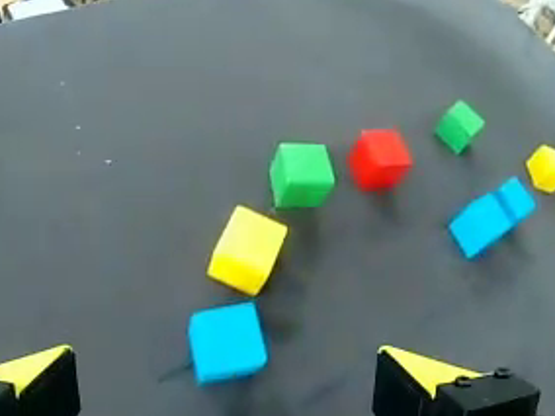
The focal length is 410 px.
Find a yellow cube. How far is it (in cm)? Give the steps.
Position in the image: (253, 241)
Endpoints: (230, 287), (263, 215)
Span in pixels = √((263 - 230)² + (287 - 215)²) = 79 px
Actual span ≈ 4.1 cm
Depth = focal length · actual span / span in pixels = 410 · 4.1 / 79 = 21.3 cm
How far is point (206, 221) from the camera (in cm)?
24.5
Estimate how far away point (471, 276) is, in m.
0.251
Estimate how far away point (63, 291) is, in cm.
20.7
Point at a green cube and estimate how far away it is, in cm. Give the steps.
Position in the image: (299, 174)
Endpoints: (302, 143), (302, 208)
Span in pixels = 208 - 143 = 65 px
Actual span ≈ 4.0 cm
Depth = focal length · actual span / span in pixels = 410 · 4.0 / 65 = 25.2 cm
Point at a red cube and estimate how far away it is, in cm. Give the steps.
Position in the image: (378, 155)
Endpoints: (375, 129), (383, 187)
Span in pixels = √((383 - 375)² + (187 - 129)²) = 59 px
Actual span ≈ 4.0 cm
Depth = focal length · actual span / span in pixels = 410 · 4.0 / 59 = 27.8 cm
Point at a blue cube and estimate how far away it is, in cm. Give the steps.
Position in the image: (225, 334)
Endpoints: (192, 349), (263, 336)
Span in pixels = √((263 - 192)² + (349 - 336)²) = 72 px
Actual span ≈ 3.3 cm
Depth = focal length · actual span / span in pixels = 410 · 3.3 / 72 = 18.8 cm
